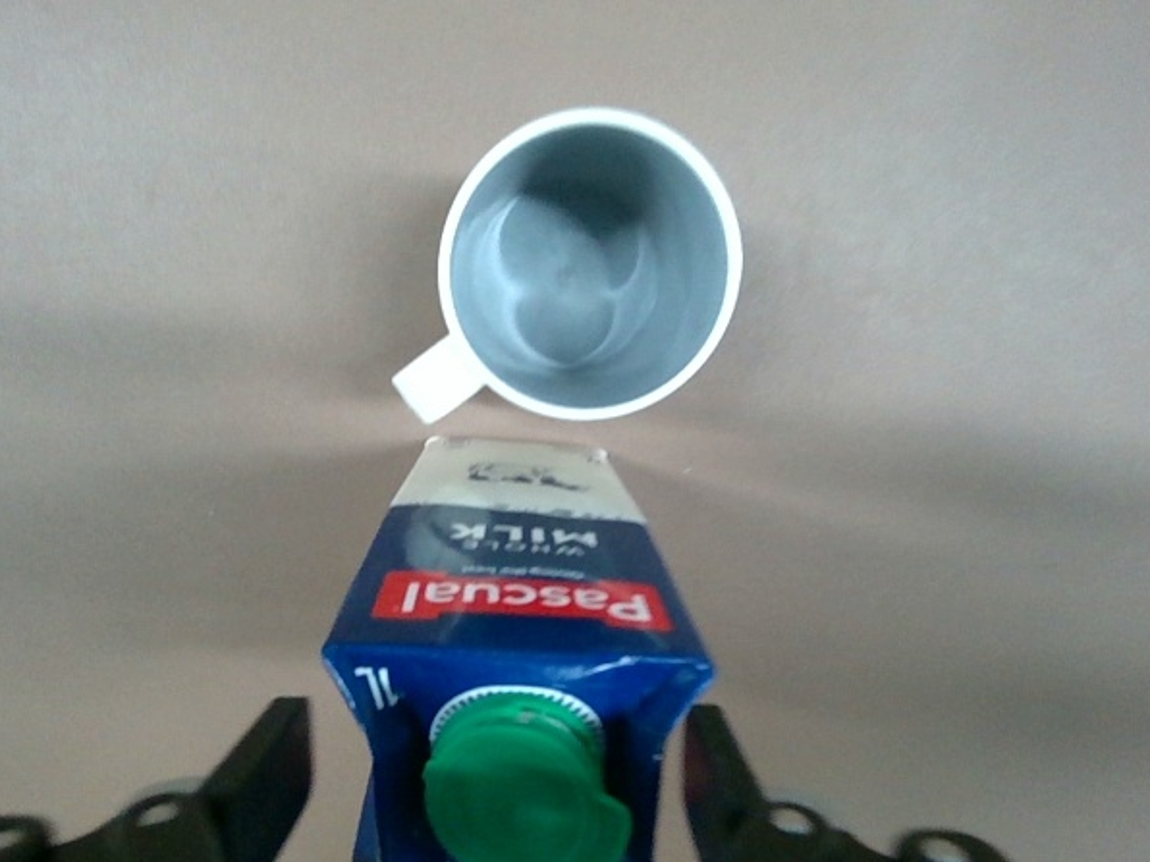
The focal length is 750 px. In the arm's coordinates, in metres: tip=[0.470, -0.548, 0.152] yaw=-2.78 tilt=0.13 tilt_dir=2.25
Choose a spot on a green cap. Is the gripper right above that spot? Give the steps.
Green cap: at (523, 814)
Spot straight below the gripper: (497, 753)
Offset right in the picture ~ 0.005 m
Offset up in the picture ~ 0.009 m (measured parallel to the ground, though from here the point appears below the landing spot)
Picture right, in the arm's axes = (cos(yaw), sin(yaw)) = (cos(-2.78), sin(-2.78)) = (-0.935, -0.354)
Picture up, in the arm's axes = (-sin(yaw), cos(yaw)) = (0.354, -0.935)
Move = offset right * picture right + offset up * picture up = 0.005 * (-0.935, -0.354) + 0.009 * (0.354, -0.935) = (-0.001, -0.010) m
Target = tip + move = (0.470, -0.548) + (-0.001, -0.010) = (0.469, -0.558) m
Length of the move = sqrt((-0.001)**2 + (-0.010)**2) = 0.010 m
Lined up (within 0.02 m)? 0.010 < 0.02, so yes
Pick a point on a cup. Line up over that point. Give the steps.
Cup: at (591, 251)
Spot straight below the gripper: (497, 753)
Offset right in the picture ~ 0.037 m
Offset up in the picture ~ 0.117 m
Picture right, in the arm's axes = (cos(yaw), sin(yaw)) = (cos(-2.78), sin(-2.78)) = (-0.935, -0.354)
Picture up, in the arm's axes = (-sin(yaw), cos(yaw)) = (0.354, -0.935)
Move = offset right * picture right + offset up * picture up = 0.037 * (-0.935, -0.354) + 0.117 * (0.354, -0.935) = (0.007, -0.122) m
Target = tip + move = (0.470, -0.548) + (0.007, -0.122) = (0.477, -0.670) m
Length of the move = sqrt(0.007**2 + (-0.122)**2) = 0.122 m
Lined up already (within 0.02 m)? 0.122 >= 0.02, so no
